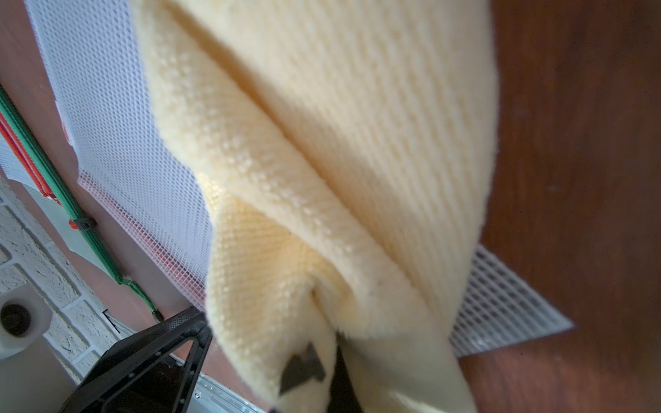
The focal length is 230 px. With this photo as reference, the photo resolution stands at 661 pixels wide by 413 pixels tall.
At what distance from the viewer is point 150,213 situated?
158 millimetres

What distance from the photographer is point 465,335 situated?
7.9 cm

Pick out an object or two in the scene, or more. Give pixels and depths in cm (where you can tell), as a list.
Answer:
- cloth [339,143]
- bag [114,143]: 13.7 cm

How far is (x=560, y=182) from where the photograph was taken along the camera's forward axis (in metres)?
0.049

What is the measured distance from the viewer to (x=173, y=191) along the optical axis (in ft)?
0.422

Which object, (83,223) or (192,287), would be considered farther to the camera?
(83,223)

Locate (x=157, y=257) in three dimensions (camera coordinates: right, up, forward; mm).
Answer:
(-130, -41, 185)

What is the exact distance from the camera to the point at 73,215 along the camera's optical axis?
0.249 m

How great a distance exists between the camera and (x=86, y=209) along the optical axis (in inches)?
9.26

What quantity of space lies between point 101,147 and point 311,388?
0.594 ft

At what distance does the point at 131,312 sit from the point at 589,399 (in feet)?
1.708

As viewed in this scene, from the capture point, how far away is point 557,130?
0.046 meters

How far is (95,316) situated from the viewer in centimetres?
60.6

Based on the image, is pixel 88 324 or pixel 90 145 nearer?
pixel 90 145

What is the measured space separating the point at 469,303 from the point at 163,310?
0.313 m

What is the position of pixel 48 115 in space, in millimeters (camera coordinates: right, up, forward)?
(-200, 60, 170)

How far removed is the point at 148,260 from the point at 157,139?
0.465 feet
